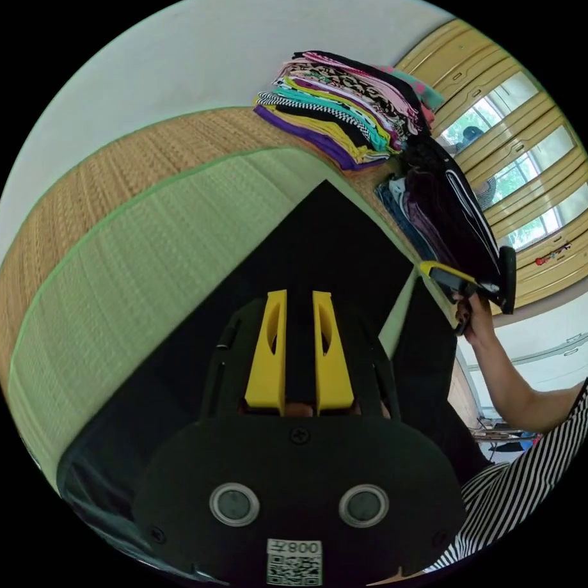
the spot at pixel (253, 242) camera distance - 29cm.
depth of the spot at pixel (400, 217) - 50cm.
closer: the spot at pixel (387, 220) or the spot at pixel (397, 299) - The spot at pixel (397, 299).
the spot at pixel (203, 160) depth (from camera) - 31cm.
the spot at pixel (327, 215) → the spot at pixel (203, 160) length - 31cm.
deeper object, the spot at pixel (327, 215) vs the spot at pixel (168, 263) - The spot at pixel (327, 215).
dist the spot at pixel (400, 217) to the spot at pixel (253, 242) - 50cm.
